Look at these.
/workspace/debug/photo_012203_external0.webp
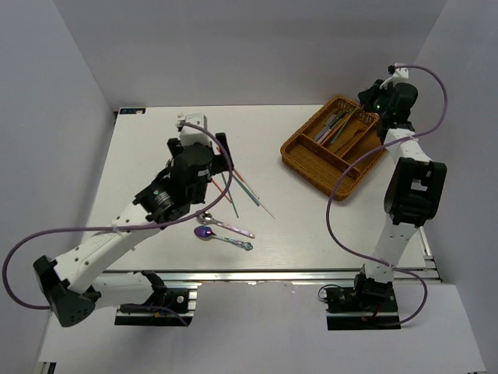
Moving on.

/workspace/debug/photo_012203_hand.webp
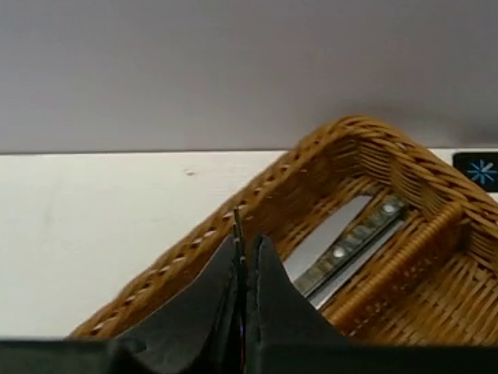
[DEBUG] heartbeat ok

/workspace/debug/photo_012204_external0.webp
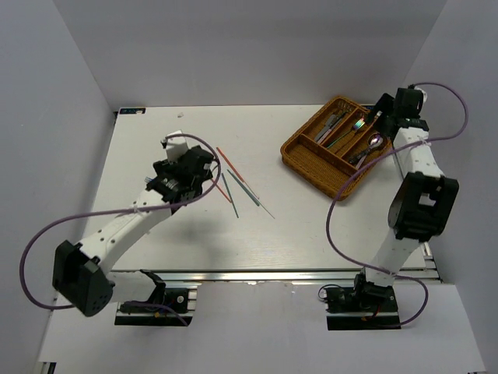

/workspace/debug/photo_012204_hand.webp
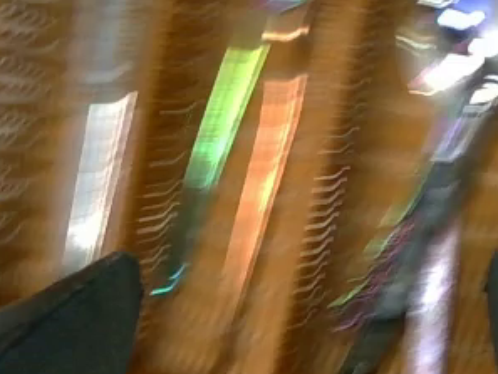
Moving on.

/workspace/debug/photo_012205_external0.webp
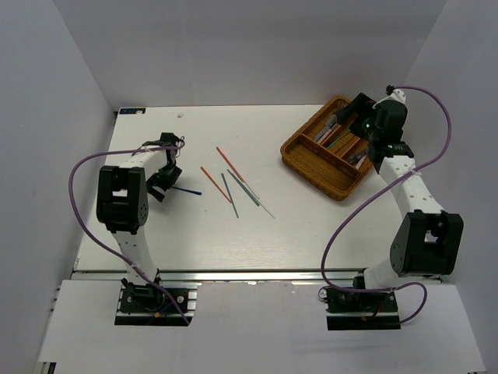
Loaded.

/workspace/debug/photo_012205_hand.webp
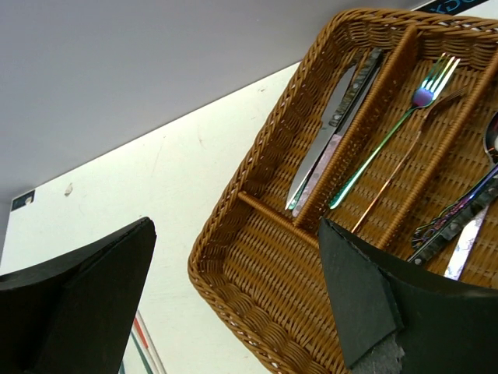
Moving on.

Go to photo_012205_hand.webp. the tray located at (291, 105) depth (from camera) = 39.3 cm.
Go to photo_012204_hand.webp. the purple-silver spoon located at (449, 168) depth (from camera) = 27.3 cm.
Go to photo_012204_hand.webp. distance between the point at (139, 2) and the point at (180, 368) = 18.9 cm.
